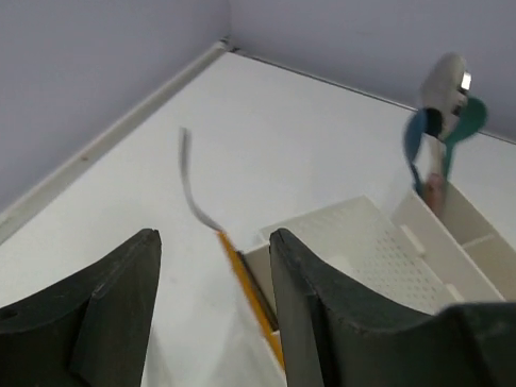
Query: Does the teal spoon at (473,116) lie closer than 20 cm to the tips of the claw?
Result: No.
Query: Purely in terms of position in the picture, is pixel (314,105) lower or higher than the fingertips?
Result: Higher.
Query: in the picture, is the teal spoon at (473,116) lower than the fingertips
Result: No.
